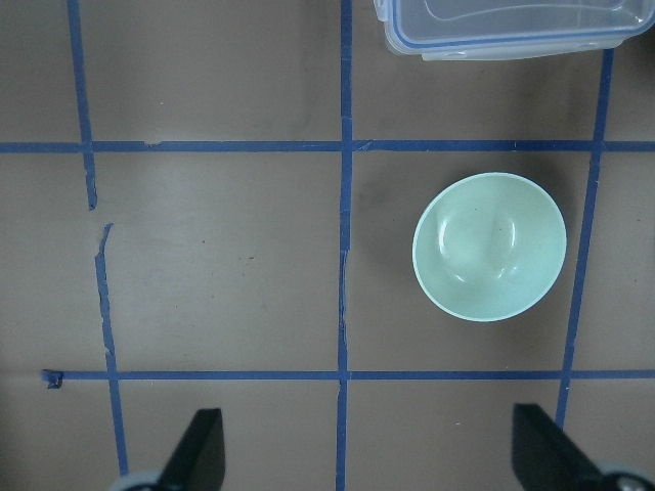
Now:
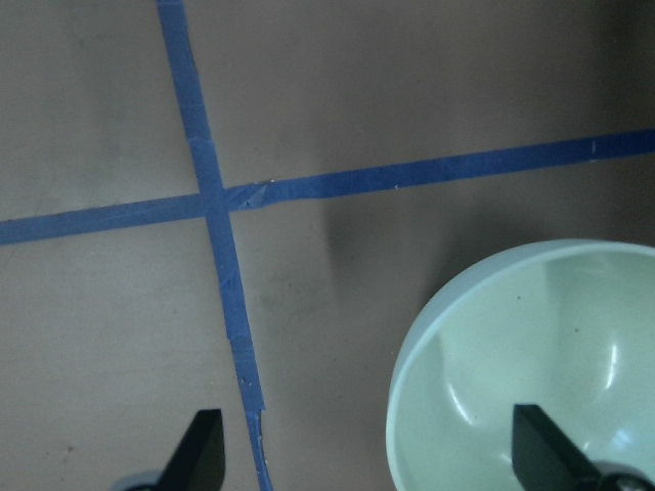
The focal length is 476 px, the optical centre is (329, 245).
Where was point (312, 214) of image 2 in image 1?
[388, 157]
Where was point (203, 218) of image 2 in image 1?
[340, 152]
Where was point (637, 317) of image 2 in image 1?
[525, 221]
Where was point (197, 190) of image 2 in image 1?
[340, 139]
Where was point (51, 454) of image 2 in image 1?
[242, 259]
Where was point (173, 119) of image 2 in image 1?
[337, 107]
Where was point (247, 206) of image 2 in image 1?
[361, 149]
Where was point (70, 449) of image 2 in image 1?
[251, 258]
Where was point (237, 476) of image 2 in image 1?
[329, 284]
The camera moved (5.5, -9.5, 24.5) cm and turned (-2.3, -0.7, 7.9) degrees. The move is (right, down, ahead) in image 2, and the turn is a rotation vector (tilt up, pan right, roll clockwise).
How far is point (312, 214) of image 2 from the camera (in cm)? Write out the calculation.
In image 1: (388, 157)
Lens distortion: small
With the camera's turn undone = (388, 157) rotated by (2.3, 0.7, -7.9) degrees = (380, 129)
Parallax in y = 129 − 214 = -85 px
Pixels from centre = 129 − 245 = -116 px
Depth = (focal length × move down − pixels from centre × move ahead) / parallax = (476 × (-9.5) − (-116) × 24.5) / (-85) = (-4522 − (-2842)) / (-85) = -1680 / (-85) = 19.8 cm
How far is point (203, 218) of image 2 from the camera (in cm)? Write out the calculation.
In image 1: (340, 152)
Lens distortion: small
With the camera's turn undone = (340, 152) rotated by (2.3, 0.7, -7.9) degrees = (332, 131)
Parallax in x = 332 − 203 = 129 px
Pixels from centre = 332 − 329 = 3 px
Depth = (focal length × move right − pixels from centre × move ahead) / parallax = (476 × 5.5 − 3 × 24.5) / 129 = (2618 − 73.5) / 129 = 2544.5 / 129 = 19.7 cm
